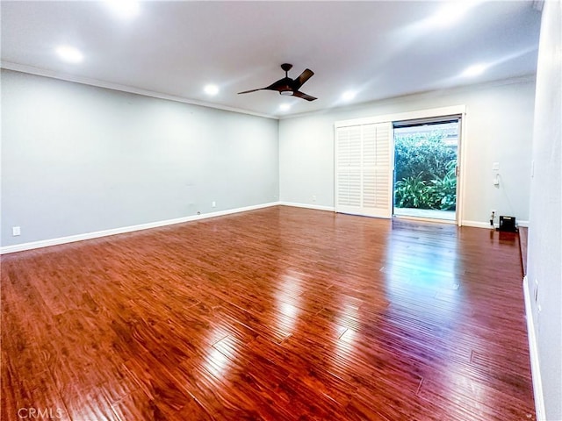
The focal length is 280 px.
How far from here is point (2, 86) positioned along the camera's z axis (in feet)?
12.9

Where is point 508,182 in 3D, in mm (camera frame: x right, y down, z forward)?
(4017, -488, 5008)

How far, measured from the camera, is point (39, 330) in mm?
2162

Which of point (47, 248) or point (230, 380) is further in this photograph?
point (47, 248)

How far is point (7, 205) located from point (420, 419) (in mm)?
5443

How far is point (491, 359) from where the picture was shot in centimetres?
176

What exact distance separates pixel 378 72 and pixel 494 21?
1663 mm

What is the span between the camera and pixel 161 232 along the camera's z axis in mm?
5266

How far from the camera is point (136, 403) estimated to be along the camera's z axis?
1.47 metres

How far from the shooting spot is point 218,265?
351 cm

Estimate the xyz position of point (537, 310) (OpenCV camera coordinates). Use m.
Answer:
(1.50, 0.58, 1.66)

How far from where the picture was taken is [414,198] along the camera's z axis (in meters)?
7.85

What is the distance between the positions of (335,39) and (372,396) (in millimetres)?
3440

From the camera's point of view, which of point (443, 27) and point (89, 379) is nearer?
point (89, 379)

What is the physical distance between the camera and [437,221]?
19.0 feet

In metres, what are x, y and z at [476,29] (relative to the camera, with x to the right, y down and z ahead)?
(2.10, -1.95, 3.06)

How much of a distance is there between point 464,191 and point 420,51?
300cm

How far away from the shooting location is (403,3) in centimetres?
258

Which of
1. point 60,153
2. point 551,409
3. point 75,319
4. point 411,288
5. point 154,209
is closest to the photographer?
point 551,409

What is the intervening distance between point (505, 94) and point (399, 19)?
134 inches

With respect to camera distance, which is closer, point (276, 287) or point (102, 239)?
point (276, 287)

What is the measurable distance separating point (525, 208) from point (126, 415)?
20.3ft

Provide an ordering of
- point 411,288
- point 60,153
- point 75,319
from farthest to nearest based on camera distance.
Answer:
point 60,153
point 411,288
point 75,319
